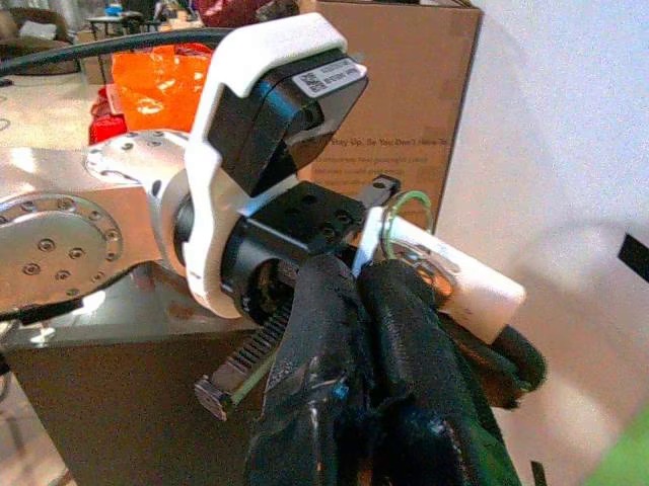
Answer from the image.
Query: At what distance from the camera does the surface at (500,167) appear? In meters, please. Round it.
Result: about 0.41 m
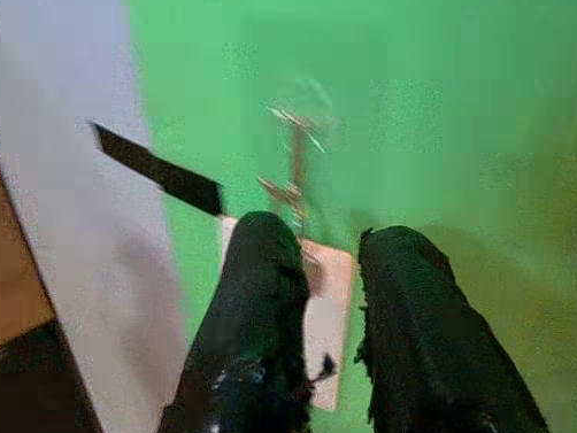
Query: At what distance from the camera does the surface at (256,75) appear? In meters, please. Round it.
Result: about 0.15 m
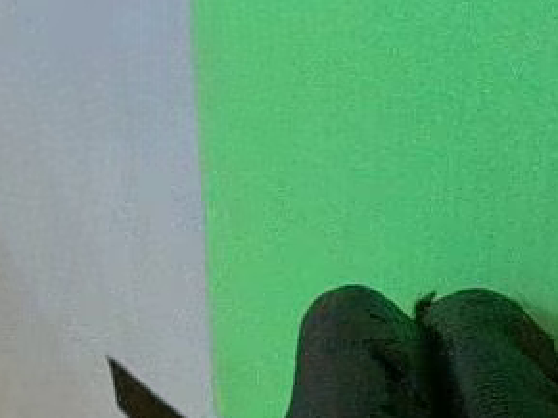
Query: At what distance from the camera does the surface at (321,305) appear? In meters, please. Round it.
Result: about 0.09 m
